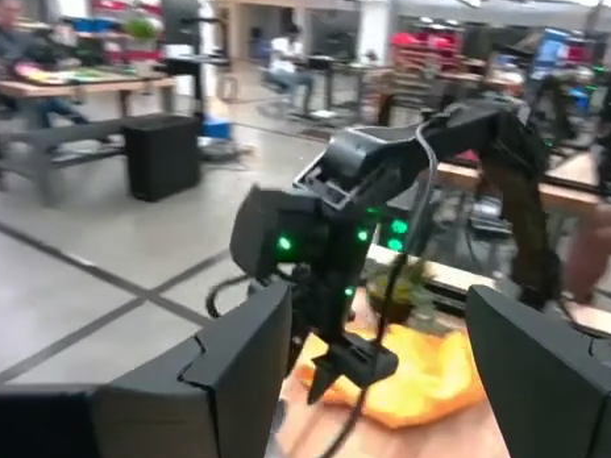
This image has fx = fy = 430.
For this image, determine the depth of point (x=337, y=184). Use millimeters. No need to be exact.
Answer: 362
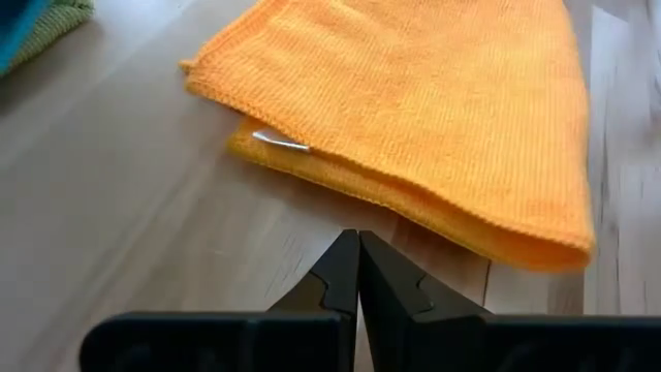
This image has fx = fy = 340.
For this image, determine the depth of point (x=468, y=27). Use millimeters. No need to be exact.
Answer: 190
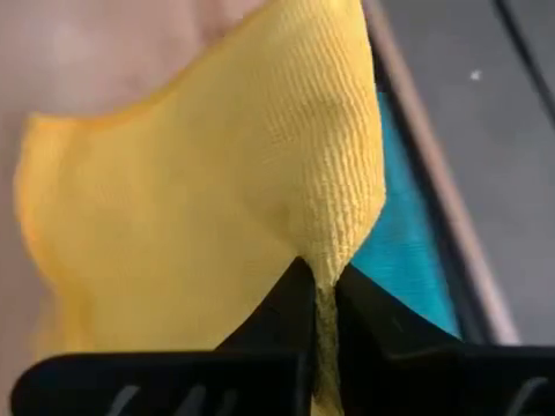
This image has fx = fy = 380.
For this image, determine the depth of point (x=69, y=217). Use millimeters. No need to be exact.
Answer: 200
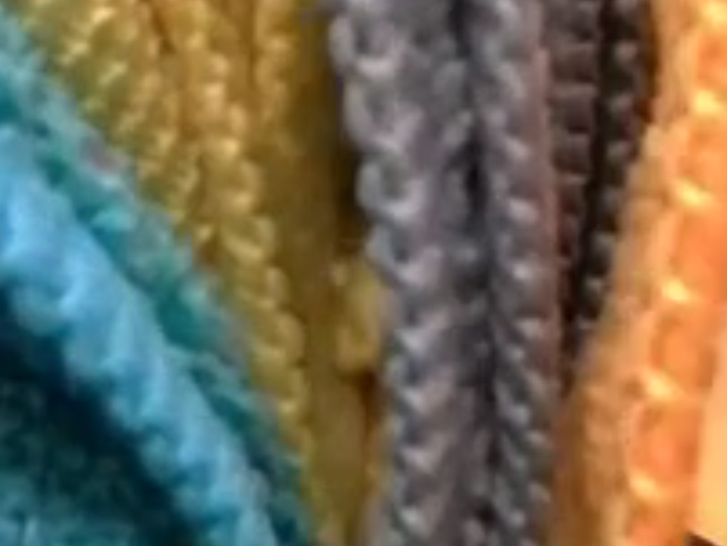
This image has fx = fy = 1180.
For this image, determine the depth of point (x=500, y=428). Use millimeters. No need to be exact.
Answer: 71
